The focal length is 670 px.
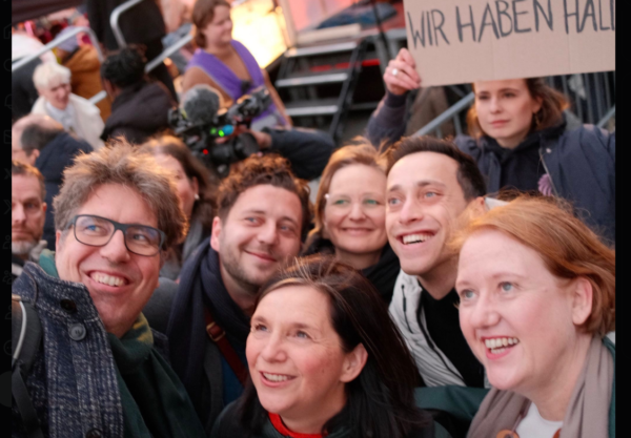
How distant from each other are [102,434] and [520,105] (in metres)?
2.35

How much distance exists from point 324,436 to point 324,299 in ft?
1.44

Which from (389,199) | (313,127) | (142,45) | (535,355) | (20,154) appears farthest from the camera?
(313,127)

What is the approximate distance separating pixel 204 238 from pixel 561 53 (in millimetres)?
2207

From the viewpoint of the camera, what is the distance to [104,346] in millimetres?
2023

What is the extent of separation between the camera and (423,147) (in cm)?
285

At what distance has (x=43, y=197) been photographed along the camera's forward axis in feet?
12.2

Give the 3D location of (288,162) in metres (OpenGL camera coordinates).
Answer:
(-0.17, 0.35, -4.19)

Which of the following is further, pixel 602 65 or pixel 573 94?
pixel 573 94

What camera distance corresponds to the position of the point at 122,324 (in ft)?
7.59

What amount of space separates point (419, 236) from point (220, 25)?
9.05 ft

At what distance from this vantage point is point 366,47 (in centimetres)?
698

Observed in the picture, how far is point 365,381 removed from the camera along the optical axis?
7.39 feet

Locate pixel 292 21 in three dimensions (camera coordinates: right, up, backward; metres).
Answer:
(-0.26, 2.23, -7.58)

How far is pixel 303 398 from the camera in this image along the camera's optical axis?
2.09 meters

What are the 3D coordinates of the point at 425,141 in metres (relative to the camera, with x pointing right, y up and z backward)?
(0.47, 0.33, -2.86)

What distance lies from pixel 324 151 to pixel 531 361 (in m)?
2.79

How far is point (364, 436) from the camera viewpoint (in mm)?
2158

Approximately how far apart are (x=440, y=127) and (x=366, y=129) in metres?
1.68

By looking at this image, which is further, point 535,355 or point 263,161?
point 263,161

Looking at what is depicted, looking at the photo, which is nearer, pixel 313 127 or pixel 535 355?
pixel 535 355

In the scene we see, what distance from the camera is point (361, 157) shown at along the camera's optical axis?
336cm

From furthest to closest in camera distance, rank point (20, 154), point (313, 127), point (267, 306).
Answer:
point (313, 127)
point (20, 154)
point (267, 306)
